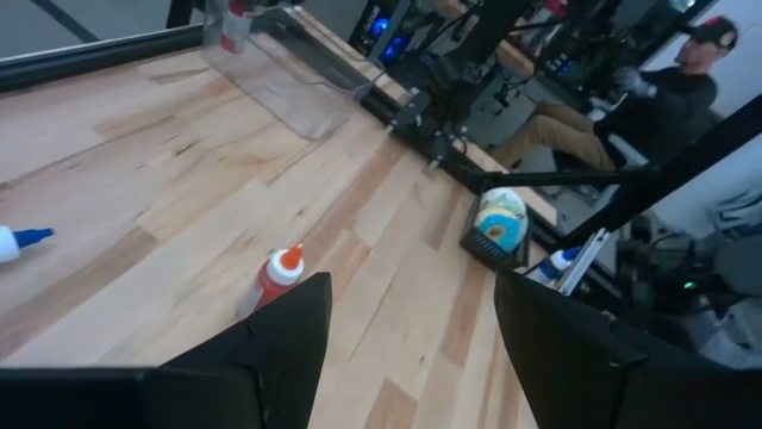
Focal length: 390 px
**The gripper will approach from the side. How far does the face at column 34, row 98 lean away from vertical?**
90 deg

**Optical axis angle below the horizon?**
39 deg

